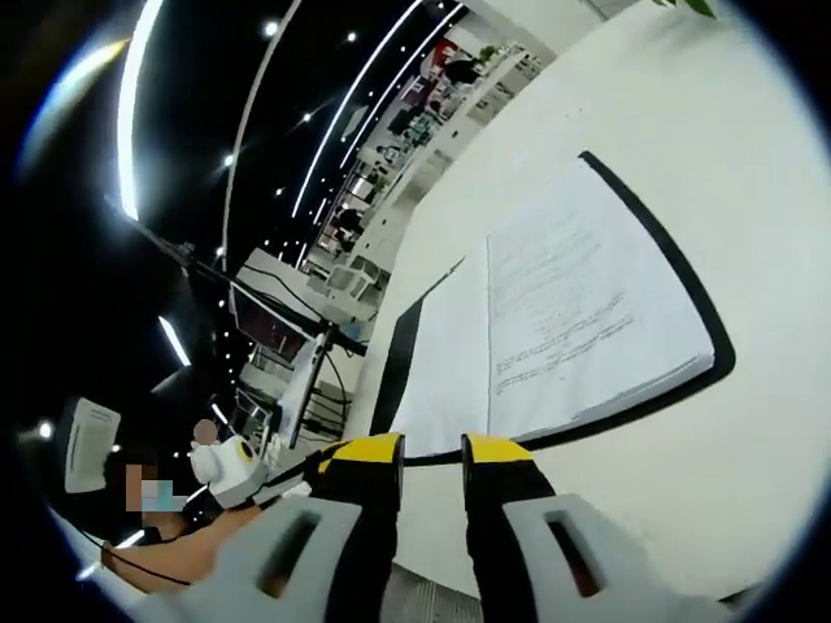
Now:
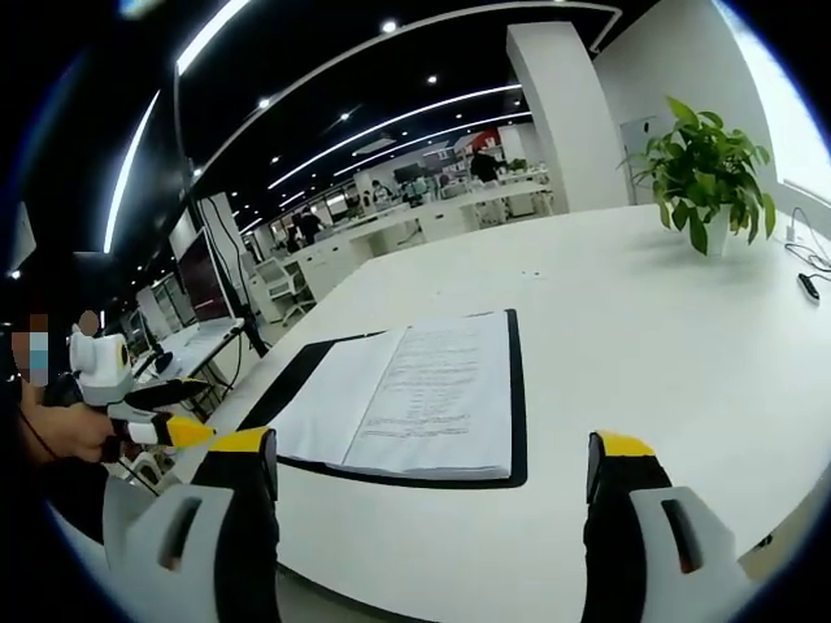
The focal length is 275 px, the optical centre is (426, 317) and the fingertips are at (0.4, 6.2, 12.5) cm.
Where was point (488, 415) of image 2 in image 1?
[643, 282]
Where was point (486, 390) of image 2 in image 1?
[619, 251]
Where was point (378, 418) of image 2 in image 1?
[507, 359]
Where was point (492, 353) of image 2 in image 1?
[597, 205]
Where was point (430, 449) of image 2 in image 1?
[593, 370]
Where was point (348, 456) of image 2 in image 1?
[491, 426]
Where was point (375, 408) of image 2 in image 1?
[498, 347]
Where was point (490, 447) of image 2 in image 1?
[671, 327]
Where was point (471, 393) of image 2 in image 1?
[605, 266]
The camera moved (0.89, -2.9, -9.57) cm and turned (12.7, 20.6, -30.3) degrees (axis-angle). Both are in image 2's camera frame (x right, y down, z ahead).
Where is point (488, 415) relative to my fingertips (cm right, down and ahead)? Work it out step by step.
Match in image 1: (643, 282)
Lens distortion: too large to triangulate
Depth by eye ≈ 27.5 cm
Right of the camera ≈ 6.6 cm
Down from the camera ≈ 10.5 cm
Offset = (right, down, depth) − fingertips = (6.6, 10.5, 27.5) − (0.4, 6.2, 12.5) = (6.2, 4.3, 15.0) cm
Would the fingertips close on that exact spot? no
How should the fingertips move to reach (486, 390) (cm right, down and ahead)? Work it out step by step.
Match in image 1: (619, 251)
Lens distortion: too large to triangulate
Depth by eye ≈ 31.3 cm
Right of the camera ≈ 7.1 cm
Down from the camera ≈ 8.6 cm
Offset = (right, down, depth) − fingertips = (7.1, 8.6, 31.3) − (0.4, 6.2, 12.5) = (6.7, 2.4, 18.8) cm
Would the fingertips close on that exact spot? no
